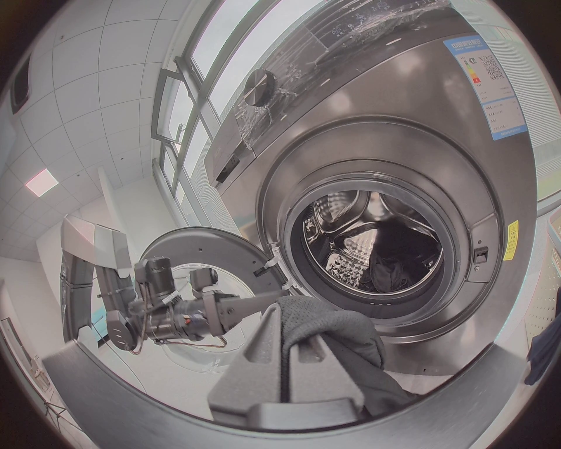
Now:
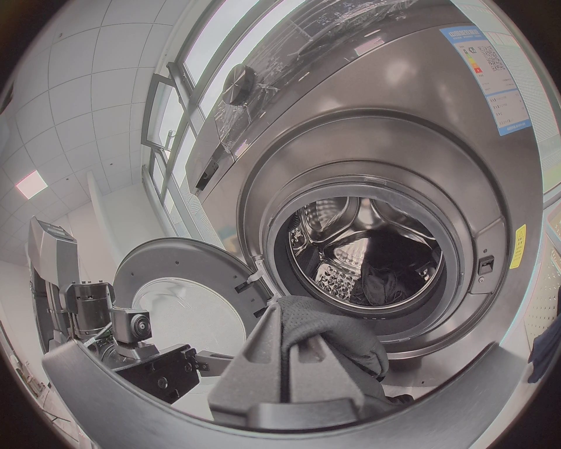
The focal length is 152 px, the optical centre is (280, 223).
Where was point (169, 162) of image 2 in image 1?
[180, 155]
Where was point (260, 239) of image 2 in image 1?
[277, 228]
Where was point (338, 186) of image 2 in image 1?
[349, 181]
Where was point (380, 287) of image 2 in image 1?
[387, 275]
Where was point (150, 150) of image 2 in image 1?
[160, 144]
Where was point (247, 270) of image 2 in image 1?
[264, 256]
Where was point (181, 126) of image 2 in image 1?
[191, 120]
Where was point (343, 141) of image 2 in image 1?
[355, 142]
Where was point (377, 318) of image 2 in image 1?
[383, 304]
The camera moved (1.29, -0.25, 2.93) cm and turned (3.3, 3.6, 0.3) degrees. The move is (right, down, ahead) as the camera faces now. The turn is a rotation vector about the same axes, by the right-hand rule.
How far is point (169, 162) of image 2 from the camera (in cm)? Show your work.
In image 1: (180, 155)
Lens distortion: too large to triangulate
Estimated depth ≈ 206.4 cm
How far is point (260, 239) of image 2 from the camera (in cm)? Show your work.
In image 1: (277, 228)
Lens distortion: small
With the camera's turn undone = (277, 228) rotated by (-3.3, -3.6, -0.3) degrees = (267, 237)
Disparity in x = 267 - 260 = 7 px, too small to triangulate
Estimated depth ≈ 29.5 cm
